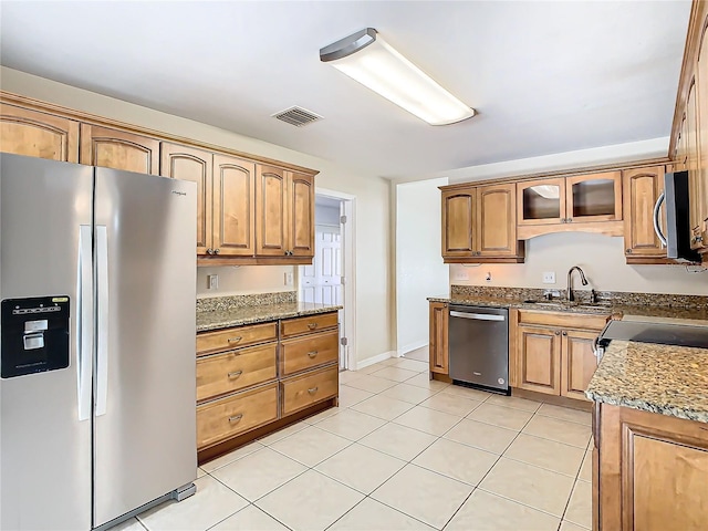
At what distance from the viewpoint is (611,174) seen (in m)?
3.49

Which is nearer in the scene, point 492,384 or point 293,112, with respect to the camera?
point 293,112

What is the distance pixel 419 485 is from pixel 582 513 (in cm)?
84

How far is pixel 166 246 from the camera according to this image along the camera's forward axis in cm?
209

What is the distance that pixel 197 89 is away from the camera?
2545 mm

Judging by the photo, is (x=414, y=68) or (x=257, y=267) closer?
(x=414, y=68)

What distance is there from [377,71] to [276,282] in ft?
7.04

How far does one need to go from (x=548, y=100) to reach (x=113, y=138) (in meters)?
2.79

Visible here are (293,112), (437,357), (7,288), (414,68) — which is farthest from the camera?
(437,357)

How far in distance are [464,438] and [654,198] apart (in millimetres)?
2518

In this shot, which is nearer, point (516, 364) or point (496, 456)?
point (496, 456)

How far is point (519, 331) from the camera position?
12.1ft

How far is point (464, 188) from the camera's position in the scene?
428 cm

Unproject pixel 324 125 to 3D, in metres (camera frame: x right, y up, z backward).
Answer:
(-0.24, 1.14, -3.23)

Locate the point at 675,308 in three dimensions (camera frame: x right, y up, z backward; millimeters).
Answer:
(2753, -365, -3406)

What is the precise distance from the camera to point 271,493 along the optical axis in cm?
223

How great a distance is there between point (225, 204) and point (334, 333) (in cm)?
144

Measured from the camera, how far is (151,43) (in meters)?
2.02

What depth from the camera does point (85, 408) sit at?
1.81 metres

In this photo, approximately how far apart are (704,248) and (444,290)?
4.66 m

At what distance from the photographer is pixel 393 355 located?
210 inches

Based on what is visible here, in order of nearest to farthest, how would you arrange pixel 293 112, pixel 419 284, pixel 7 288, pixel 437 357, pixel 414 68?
pixel 7 288, pixel 414 68, pixel 293 112, pixel 437 357, pixel 419 284

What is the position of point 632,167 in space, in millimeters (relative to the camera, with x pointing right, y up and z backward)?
(2374, 835, -3393)
